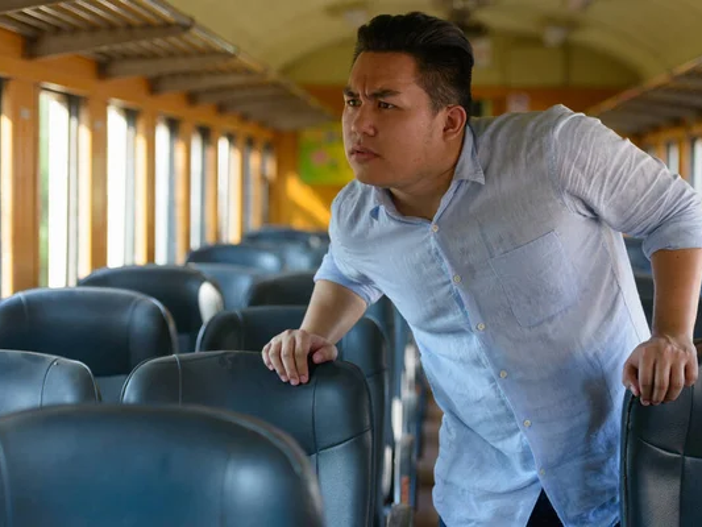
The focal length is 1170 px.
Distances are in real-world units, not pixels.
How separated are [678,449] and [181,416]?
1128mm

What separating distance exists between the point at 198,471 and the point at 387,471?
284 centimetres

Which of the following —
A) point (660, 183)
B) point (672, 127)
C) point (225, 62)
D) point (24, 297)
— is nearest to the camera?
point (660, 183)

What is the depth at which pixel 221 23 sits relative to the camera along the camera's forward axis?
13.6 metres

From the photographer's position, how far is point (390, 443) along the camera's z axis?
4455 mm

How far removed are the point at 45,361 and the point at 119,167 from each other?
772 centimetres

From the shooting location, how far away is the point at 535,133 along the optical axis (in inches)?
88.5

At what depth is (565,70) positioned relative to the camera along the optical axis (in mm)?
20405

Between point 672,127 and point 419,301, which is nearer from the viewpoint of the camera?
point 419,301

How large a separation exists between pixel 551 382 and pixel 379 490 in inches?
41.4

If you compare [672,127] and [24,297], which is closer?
[24,297]

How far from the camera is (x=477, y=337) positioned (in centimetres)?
227

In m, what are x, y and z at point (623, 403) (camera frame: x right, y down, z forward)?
(0.55, 0.28, 2.35)

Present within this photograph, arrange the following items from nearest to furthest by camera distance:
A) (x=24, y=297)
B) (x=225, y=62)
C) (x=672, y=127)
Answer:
(x=24, y=297) → (x=225, y=62) → (x=672, y=127)

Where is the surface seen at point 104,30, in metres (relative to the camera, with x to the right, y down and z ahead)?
(-1.59, -1.50, 7.56)

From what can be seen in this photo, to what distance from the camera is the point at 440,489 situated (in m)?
2.48

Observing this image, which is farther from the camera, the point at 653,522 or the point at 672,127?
the point at 672,127

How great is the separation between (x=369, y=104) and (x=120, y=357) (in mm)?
2129

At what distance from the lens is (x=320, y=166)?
20.4m

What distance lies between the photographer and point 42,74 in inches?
302

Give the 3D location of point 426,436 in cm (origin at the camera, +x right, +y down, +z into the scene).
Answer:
(50, 114, 775)

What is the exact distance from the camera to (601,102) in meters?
20.3

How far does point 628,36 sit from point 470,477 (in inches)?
645
